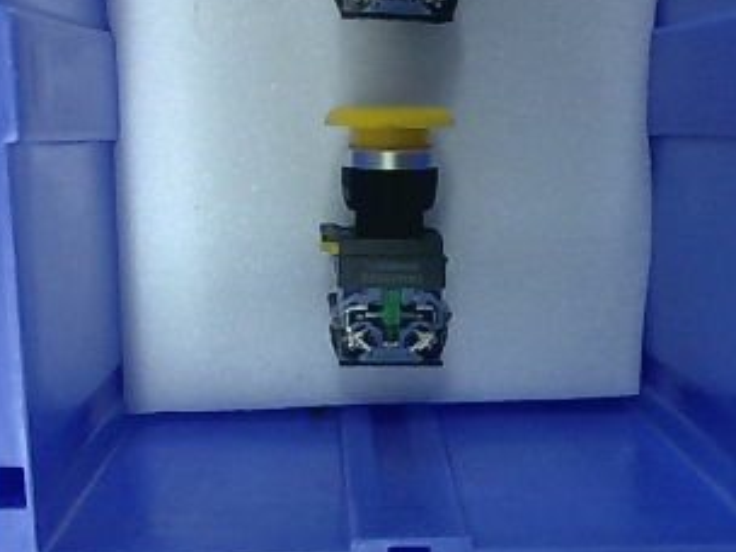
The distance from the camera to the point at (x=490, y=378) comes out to 37.0 cm.
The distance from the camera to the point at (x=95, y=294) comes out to 33.1 cm.
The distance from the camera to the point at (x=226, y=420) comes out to 36.5 cm.
